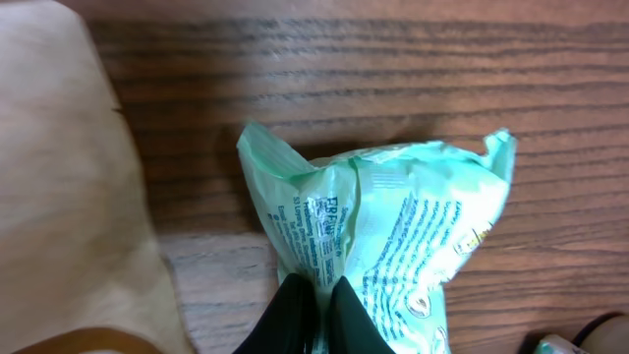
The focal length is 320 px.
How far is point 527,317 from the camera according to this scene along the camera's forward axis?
6.69 inches

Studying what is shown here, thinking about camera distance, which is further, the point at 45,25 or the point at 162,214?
the point at 162,214

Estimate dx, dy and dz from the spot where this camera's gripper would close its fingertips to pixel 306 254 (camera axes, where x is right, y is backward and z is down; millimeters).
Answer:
(-2, 14, -14)

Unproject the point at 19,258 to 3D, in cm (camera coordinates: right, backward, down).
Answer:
(-8.0, -8.6, 2.2)

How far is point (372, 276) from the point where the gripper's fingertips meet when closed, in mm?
19

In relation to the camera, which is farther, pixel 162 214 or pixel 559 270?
pixel 559 270

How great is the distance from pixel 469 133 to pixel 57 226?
0.140 metres

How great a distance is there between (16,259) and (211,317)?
0.059 m

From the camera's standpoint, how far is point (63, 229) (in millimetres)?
88

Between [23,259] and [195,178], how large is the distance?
1.94 inches

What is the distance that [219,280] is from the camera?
11.0 cm

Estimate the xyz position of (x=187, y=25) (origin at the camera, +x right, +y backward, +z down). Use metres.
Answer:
(-0.035, -0.086, -0.041)

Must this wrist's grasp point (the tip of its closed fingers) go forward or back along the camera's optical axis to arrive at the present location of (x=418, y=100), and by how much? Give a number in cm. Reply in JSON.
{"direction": "forward", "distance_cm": 1.8}

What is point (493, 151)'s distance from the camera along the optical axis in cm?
12.1

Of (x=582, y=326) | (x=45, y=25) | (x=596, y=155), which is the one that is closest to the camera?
(x=45, y=25)

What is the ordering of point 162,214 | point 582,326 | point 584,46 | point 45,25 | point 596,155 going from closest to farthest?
1. point 45,25
2. point 162,214
3. point 584,46
4. point 596,155
5. point 582,326

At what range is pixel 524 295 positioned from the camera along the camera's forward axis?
0.537 feet

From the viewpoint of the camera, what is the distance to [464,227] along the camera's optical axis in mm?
96

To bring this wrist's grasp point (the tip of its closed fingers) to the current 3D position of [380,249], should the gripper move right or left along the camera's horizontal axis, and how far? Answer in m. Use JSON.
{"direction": "right", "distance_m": 0.020}

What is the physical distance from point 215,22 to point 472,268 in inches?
5.65

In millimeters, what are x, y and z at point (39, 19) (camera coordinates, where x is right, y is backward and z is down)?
(-67, -76, -38)

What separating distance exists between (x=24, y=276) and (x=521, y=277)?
19.9 centimetres

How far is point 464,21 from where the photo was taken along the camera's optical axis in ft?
0.361

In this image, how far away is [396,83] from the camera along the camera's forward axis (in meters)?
0.109

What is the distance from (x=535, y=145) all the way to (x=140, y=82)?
5.96 inches

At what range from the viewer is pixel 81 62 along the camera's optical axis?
8.1cm
